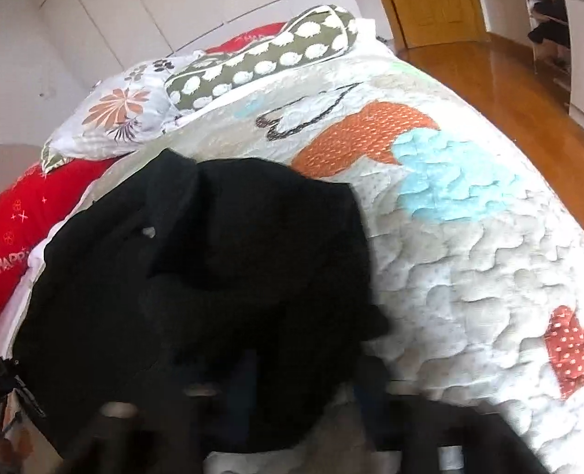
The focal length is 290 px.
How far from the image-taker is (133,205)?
282 mm

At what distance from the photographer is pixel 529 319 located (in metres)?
0.089

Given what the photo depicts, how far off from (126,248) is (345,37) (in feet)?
1.668

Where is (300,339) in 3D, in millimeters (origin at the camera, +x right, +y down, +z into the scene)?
(3, 42, 111)

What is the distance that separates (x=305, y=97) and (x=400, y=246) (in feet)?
0.887

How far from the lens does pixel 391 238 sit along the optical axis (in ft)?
0.472

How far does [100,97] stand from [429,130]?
0.814 metres

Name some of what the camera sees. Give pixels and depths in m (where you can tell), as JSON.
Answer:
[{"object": "pants", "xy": [201, 277]}, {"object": "floral pillow", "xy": [118, 115], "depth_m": 0.570}, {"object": "quilt", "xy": [478, 258], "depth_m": 0.118}, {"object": "green spotted bolster", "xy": [266, 60], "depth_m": 0.478}]

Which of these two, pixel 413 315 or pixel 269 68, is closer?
pixel 413 315

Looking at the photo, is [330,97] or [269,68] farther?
[269,68]

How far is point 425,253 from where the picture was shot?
0.430 ft

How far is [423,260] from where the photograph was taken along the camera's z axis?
129 millimetres

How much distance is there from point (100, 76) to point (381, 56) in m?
2.443

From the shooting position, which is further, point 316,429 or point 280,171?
point 280,171

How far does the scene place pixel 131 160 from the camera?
52.8 cm

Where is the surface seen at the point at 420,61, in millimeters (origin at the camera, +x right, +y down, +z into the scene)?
(989, -1410, 1772)

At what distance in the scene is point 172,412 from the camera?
0.209 feet

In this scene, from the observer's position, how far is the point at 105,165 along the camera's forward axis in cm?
65.2
